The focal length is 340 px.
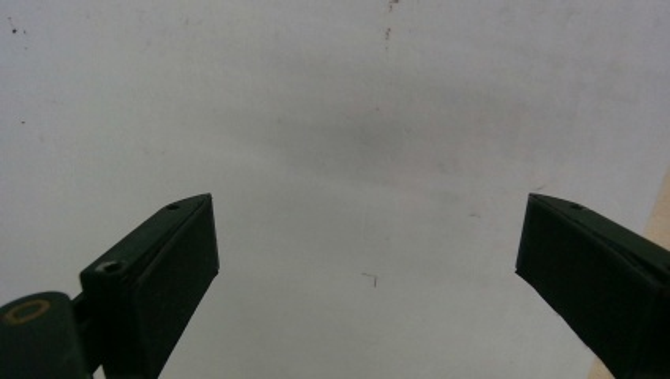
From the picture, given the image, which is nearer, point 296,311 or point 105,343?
point 105,343

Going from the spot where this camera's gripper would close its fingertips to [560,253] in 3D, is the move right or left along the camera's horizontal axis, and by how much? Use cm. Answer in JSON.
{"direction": "right", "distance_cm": 4.5}

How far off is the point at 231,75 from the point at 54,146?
0.095m

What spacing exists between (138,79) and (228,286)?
103 mm

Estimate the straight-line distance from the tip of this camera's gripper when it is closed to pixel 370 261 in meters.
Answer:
0.049

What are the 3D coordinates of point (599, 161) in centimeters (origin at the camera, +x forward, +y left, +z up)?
(13.3, -10.4, 1.1)

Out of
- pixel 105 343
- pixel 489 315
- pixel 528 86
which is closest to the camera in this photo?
pixel 105 343

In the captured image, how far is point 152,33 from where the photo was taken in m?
0.144

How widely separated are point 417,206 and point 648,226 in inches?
3.88

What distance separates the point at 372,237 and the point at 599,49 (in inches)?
4.40

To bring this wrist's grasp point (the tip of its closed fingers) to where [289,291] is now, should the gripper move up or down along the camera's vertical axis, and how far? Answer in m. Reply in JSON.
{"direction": "down", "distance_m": 0.040}

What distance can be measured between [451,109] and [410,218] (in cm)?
4.8

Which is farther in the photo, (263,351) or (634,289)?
(263,351)

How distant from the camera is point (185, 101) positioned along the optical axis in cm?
14.8

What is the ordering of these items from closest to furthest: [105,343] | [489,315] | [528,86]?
[105,343], [528,86], [489,315]

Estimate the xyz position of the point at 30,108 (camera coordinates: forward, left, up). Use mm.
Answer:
(159, 141, 38)

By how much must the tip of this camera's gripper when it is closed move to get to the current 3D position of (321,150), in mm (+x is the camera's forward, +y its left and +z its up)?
(34, 14, 25)

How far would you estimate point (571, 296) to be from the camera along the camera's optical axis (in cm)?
7.8

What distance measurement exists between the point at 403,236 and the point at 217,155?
0.090m

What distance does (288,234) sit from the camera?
15.6 cm

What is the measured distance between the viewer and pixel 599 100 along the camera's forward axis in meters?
0.128

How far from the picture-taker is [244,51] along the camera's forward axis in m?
0.141

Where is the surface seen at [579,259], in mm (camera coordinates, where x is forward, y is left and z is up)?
(76, -55, -15)

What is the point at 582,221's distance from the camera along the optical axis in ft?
0.254

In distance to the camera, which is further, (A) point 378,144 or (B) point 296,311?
(B) point 296,311

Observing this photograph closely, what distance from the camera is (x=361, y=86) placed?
138 millimetres

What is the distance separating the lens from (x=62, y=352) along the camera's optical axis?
49mm
